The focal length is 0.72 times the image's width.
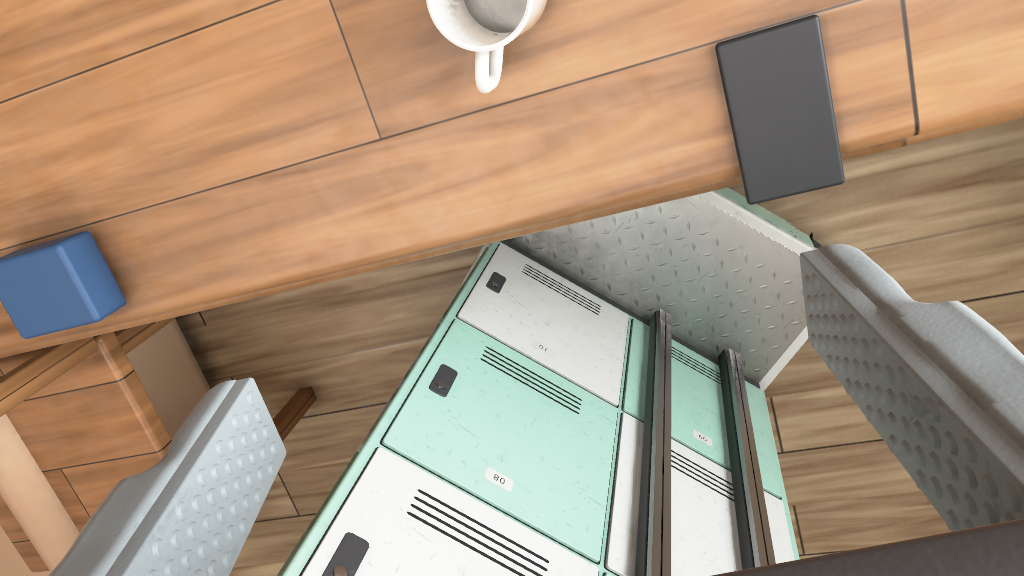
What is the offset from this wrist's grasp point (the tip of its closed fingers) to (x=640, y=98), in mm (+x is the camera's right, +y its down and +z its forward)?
(106, -175, 483)

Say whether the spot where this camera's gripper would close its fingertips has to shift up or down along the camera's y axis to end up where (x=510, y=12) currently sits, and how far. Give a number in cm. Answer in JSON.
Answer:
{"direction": "up", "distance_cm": 24.3}

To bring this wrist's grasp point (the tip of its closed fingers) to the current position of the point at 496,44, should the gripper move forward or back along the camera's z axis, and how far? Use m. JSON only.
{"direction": "forward", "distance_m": 0.400}

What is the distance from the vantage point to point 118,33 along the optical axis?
703 millimetres

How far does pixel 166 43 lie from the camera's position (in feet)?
2.290

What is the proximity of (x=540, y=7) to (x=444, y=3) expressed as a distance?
75 millimetres

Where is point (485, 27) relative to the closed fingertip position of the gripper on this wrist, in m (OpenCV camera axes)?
(-0.025, -0.234, 0.479)

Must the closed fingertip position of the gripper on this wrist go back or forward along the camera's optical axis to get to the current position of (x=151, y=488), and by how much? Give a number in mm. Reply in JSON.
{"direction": "back", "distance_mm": 31}

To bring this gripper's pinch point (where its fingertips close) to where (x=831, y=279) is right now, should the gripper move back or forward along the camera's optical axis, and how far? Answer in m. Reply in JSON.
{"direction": "back", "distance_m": 0.023}

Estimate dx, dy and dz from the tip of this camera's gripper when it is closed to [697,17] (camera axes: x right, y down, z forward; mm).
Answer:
(146, -232, 450)

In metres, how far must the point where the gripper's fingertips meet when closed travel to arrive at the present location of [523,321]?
0.959

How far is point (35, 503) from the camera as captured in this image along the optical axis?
52.68 inches

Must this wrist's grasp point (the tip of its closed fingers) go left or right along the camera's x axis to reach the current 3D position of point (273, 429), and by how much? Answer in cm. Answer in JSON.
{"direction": "left", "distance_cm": 5.3}

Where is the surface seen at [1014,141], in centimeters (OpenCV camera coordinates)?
(84.8, -24.7, 126.3)

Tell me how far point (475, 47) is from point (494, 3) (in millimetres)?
89

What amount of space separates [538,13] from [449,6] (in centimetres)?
7.0

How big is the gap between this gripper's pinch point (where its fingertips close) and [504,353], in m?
0.865

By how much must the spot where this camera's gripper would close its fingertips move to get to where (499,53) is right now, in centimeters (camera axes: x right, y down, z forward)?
(-1.3, -20.8, 46.6)

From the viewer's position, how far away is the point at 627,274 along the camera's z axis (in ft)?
4.337

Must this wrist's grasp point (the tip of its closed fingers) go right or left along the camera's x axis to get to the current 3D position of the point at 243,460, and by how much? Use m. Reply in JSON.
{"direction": "left", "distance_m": 0.054}
